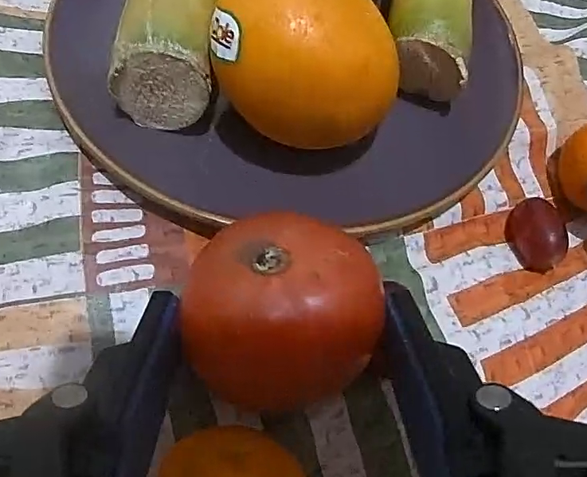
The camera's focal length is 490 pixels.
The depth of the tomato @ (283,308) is 4.0 inches.
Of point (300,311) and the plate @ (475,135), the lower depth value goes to point (300,311).
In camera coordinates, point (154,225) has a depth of 5.7 inches.
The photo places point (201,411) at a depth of 4.9 inches.
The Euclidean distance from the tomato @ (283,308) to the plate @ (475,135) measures 4.3 inches.
